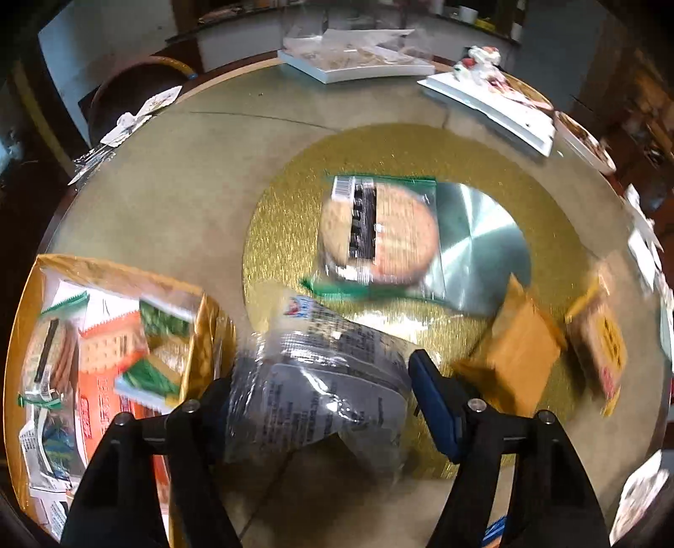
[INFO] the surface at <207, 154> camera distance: 25.4 centimetres
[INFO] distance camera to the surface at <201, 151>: 25.8 centimetres
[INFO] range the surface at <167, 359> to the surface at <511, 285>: 19.4 centimetres
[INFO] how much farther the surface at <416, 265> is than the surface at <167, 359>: 4.5 centimetres
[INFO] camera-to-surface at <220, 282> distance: 18.5 centimetres
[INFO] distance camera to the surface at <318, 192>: 19.5 centimetres
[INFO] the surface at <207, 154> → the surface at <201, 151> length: 1.6 centimetres
